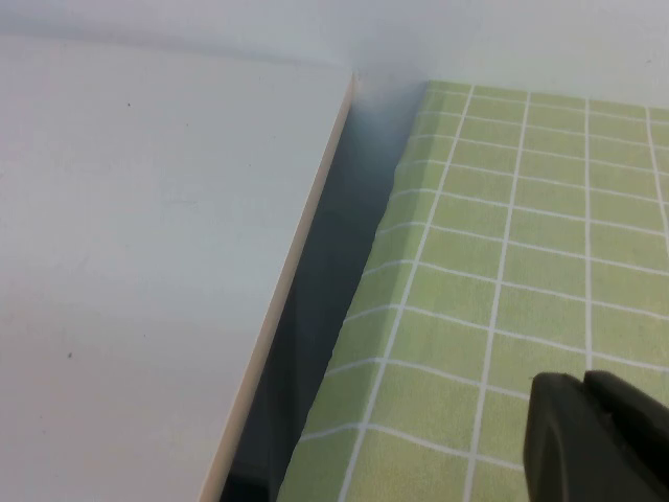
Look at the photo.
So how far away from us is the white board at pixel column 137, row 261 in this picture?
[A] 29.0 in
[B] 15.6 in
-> B
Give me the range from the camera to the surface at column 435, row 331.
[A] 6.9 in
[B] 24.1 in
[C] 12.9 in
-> C
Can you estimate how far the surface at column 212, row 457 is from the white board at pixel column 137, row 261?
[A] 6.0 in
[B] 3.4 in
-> A
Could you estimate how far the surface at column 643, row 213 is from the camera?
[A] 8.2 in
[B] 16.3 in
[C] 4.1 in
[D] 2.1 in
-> B
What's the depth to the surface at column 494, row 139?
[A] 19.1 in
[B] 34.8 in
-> A
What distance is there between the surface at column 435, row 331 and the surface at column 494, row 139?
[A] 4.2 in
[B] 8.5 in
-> B
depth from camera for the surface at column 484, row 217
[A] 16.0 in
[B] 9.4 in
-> A
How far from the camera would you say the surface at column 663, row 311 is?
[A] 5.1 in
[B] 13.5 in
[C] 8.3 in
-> B
